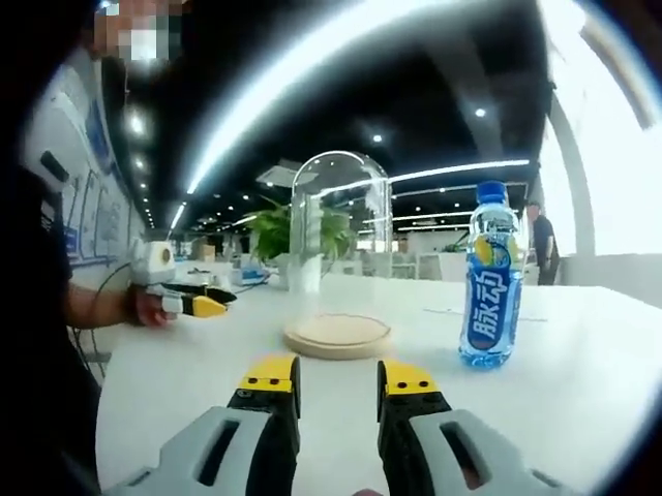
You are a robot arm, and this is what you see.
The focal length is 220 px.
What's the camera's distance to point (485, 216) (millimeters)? 188
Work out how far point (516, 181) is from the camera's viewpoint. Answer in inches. 127
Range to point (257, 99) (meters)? 2.04
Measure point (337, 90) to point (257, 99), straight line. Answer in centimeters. 98
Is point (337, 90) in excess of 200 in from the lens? no
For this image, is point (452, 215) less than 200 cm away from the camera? no
